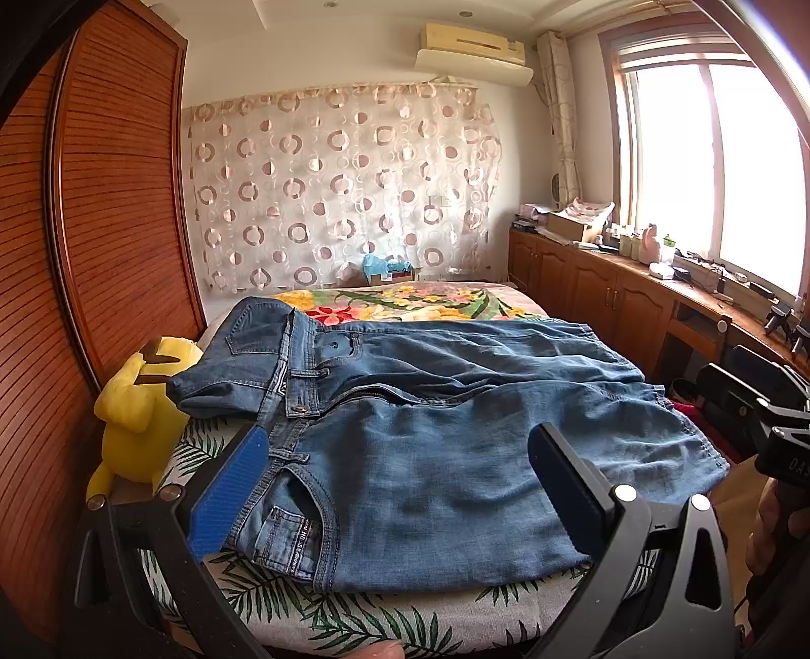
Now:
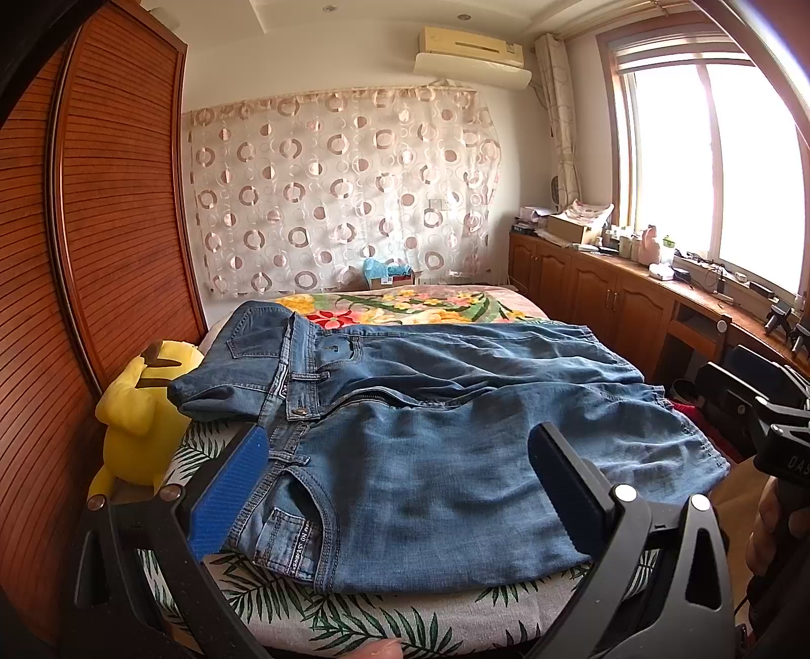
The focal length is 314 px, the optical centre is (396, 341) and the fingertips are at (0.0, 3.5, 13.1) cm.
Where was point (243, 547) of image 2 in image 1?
[242, 545]
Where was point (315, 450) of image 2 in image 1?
[315, 447]
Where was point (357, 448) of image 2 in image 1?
[357, 446]
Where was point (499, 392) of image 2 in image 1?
[500, 389]
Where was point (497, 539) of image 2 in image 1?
[498, 538]
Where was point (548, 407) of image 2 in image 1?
[549, 406]
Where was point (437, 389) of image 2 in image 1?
[437, 386]
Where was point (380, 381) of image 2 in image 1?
[380, 379]
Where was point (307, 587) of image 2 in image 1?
[306, 586]
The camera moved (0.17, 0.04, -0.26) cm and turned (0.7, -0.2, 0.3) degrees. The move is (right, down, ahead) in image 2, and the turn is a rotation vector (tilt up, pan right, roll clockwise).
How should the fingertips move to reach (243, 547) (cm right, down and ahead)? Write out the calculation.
Same point in image 1: (242, 545)
Lens distortion: too large to triangulate
Depth by eye ≈ 18.8 cm
Right of the camera ≈ -12.2 cm
Down from the camera ≈ 16.4 cm
Offset = (right, down, depth) - fingertips = (-12.2, 16.4, 18.8) - (0.0, 3.5, 13.1) = (-12.2, 12.9, 5.7) cm
Would the fingertips close on that exact spot? no
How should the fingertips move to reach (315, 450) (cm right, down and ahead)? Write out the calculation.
Same point in image 1: (315, 447)
Lens distortion: small
Corrected for the turn = (315, 447) rotated by (-0.7, 0.2, -0.3) degrees = (316, 452)
Parallax in y = 452 - 450 = 2 px, too small to triangulate
Depth by eye ≈ 29.4 cm
Right of the camera ≈ -8.1 cm
Down from the camera ≈ 10.9 cm
Offset = (right, down, depth) - fingertips = (-8.1, 10.9, 29.4) - (0.0, 3.5, 13.1) = (-8.1, 7.4, 16.3) cm
Would the fingertips close on that exact spot? no
